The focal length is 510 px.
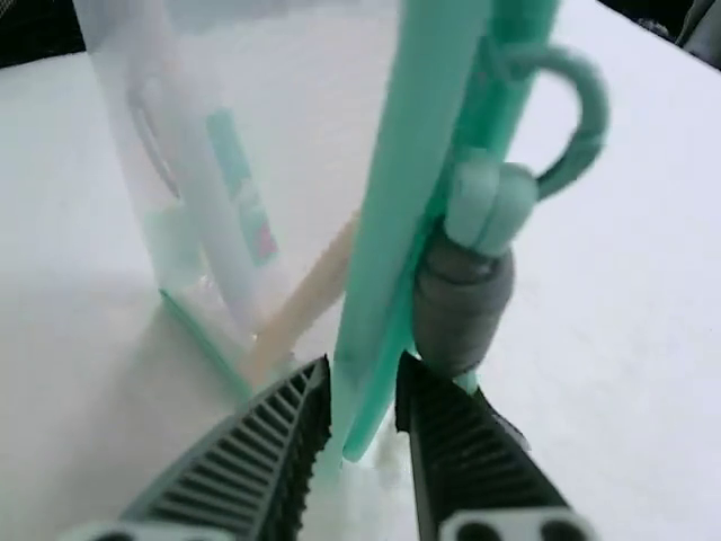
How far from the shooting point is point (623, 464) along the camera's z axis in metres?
0.21

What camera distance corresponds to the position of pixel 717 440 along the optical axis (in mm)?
228

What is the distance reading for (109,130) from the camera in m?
0.26

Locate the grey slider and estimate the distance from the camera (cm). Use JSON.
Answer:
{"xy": [461, 306], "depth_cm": 9.6}

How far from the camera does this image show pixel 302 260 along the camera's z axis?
0.808 feet

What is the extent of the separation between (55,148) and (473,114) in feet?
0.78

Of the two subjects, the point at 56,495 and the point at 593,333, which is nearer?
the point at 56,495

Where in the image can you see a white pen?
(232, 213)

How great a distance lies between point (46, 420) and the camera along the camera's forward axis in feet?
0.62

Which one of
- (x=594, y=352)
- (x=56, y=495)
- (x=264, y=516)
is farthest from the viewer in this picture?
(x=594, y=352)

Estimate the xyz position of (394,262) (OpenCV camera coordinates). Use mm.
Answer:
(9, -1, 101)

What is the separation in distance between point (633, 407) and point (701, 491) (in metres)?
0.04

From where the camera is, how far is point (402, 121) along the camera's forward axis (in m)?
0.08

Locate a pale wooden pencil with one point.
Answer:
[305, 299]

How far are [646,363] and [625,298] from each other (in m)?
0.04

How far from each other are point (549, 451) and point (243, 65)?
27.0cm

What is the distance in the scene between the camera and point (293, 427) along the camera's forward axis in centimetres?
10.1

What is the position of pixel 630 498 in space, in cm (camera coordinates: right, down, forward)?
(11.4, 9.5, 20.8)

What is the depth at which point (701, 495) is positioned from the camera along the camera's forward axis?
21.3 centimetres

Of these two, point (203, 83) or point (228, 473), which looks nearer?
point (228, 473)
